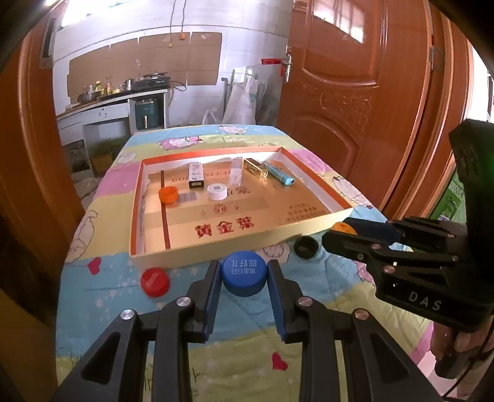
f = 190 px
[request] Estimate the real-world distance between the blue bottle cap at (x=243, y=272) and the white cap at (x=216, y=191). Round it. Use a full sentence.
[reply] From the blue bottle cap at (x=243, y=272) to the white cap at (x=216, y=191) it is 17 cm.
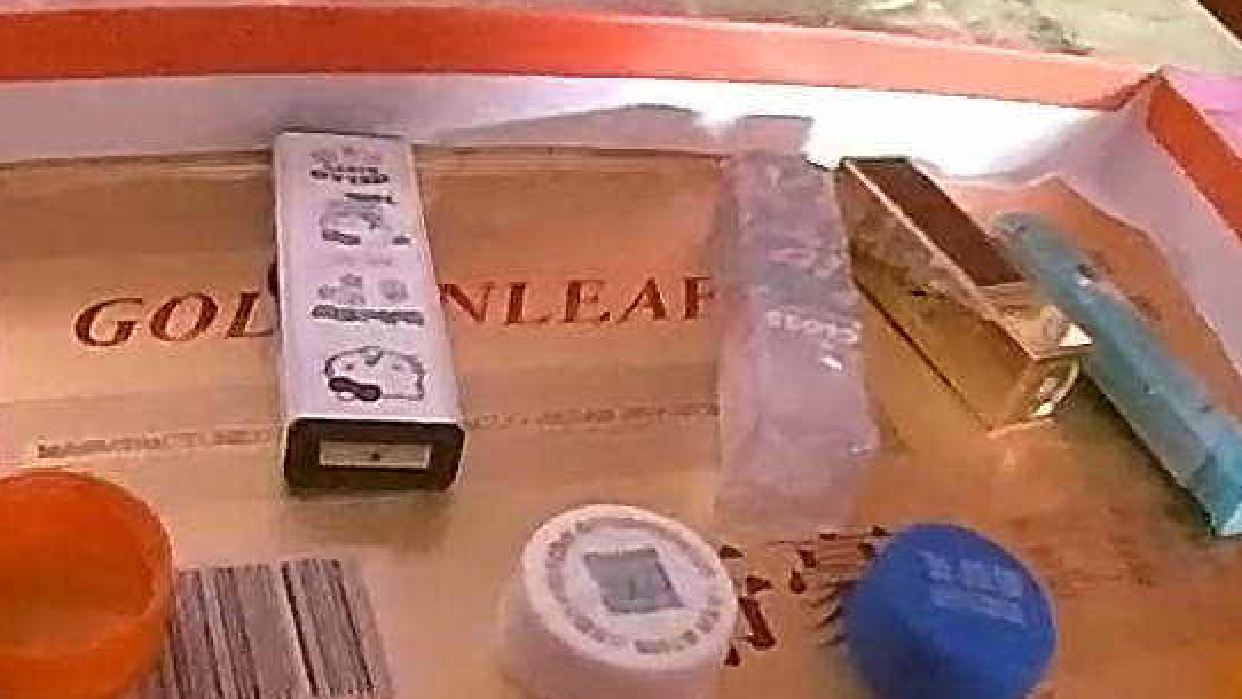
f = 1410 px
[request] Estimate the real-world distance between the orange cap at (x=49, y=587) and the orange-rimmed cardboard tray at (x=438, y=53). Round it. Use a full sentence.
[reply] From the orange cap at (x=49, y=587) to the orange-rimmed cardboard tray at (x=438, y=53) it is 13 cm.
